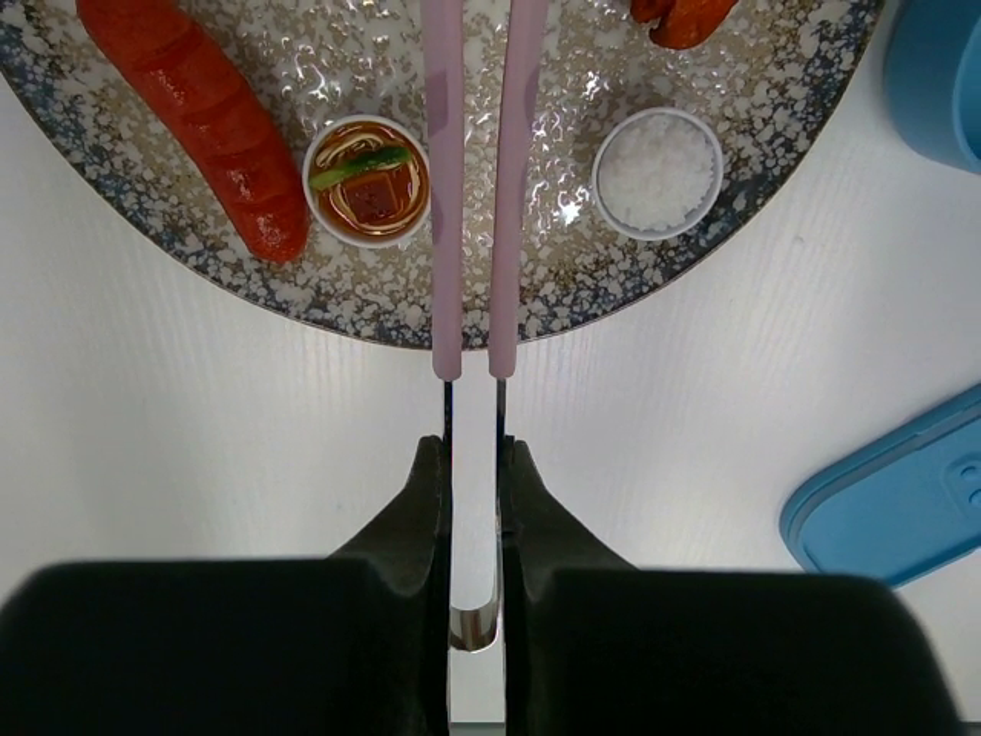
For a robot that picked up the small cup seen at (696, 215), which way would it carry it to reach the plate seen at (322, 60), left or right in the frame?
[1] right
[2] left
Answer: [2]
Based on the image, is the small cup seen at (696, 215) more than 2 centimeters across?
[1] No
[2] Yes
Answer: [2]
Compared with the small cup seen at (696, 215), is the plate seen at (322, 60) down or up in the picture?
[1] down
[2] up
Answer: [2]
